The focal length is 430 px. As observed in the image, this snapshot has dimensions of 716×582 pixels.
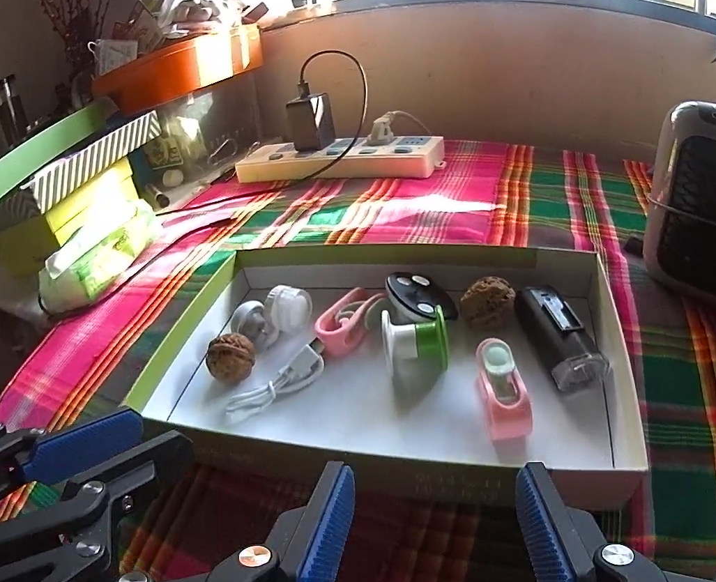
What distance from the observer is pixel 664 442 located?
0.15m

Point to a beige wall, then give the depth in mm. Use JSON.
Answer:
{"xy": [539, 72], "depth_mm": 482}

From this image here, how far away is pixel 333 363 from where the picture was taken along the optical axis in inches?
9.29

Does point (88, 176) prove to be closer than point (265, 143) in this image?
Yes

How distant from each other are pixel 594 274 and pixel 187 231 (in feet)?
1.28

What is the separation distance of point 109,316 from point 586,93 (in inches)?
23.46

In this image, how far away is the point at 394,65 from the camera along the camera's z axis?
1.861ft

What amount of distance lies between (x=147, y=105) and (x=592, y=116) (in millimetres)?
611

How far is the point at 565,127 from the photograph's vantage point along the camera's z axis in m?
0.50

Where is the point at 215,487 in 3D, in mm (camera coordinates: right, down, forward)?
(-73, 91, 186)

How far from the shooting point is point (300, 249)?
0.28 meters

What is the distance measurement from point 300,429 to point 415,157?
12.36 inches

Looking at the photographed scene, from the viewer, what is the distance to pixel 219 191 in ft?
1.75

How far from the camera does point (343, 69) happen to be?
1.969ft

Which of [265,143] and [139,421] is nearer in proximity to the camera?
[139,421]

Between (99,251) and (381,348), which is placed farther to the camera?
(99,251)

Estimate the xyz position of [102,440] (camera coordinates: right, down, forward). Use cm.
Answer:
(-10.5, 5.3, 14.3)

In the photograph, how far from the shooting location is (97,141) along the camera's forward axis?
0.42 m
